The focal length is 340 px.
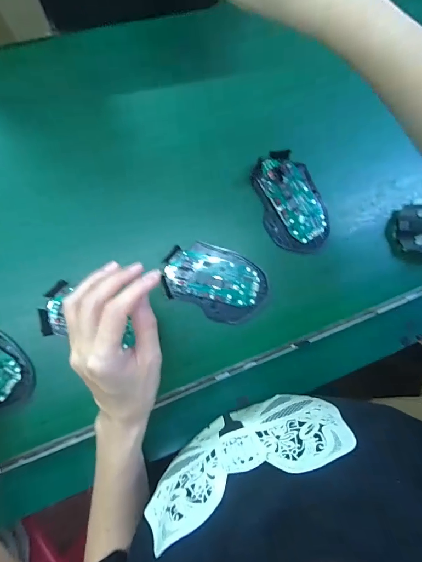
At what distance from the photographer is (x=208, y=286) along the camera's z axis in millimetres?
363

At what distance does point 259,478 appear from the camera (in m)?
0.24

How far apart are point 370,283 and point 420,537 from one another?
347 mm

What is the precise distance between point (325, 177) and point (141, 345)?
0.38 m

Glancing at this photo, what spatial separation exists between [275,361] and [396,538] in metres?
0.26

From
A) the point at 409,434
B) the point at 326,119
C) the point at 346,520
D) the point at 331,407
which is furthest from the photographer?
the point at 326,119

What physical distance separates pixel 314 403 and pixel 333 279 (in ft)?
0.88

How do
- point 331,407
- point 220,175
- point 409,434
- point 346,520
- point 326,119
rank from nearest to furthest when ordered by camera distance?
point 346,520, point 409,434, point 331,407, point 326,119, point 220,175

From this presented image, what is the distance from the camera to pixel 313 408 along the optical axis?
0.910 ft

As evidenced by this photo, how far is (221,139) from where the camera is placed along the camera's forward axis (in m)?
0.53

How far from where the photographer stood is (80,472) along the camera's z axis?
35.9 centimetres

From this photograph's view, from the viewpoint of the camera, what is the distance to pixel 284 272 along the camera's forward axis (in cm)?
54.5

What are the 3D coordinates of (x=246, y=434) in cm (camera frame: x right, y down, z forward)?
(2.9, 12.5, 27.8)

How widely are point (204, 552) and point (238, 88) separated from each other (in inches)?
21.00

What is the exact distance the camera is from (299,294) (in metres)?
0.54

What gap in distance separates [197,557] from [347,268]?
402 millimetres

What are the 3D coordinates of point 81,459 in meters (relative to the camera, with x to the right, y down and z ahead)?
(-0.137, 0.188, 0.358)

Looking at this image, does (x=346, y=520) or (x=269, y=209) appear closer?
(x=346, y=520)

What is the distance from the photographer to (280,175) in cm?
37.9

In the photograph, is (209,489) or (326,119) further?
(326,119)

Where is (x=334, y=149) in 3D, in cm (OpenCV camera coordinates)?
(17.2, -18.4, 47.5)

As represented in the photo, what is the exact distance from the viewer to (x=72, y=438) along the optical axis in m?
0.35

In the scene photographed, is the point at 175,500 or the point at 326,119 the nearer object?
the point at 175,500
